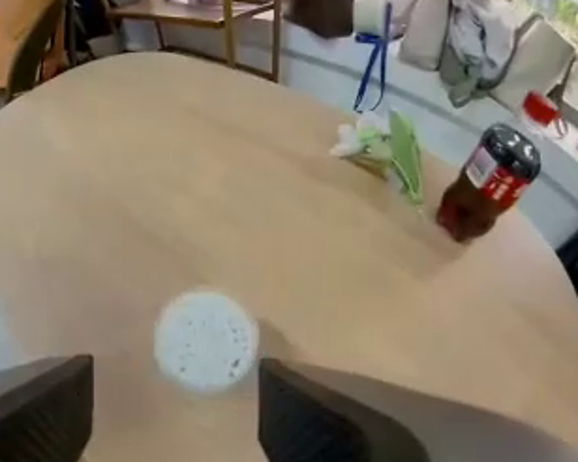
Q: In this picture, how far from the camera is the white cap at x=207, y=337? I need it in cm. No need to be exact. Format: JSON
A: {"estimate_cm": 15}
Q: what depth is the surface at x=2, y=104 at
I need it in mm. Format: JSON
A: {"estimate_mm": 454}
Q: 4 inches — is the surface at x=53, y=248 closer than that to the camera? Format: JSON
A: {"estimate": false}
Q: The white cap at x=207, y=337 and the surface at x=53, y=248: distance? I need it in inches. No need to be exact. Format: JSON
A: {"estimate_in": 8}
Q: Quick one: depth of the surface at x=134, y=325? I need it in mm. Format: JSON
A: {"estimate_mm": 209}
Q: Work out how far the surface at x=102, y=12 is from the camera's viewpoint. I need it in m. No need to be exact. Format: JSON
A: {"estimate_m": 0.84}
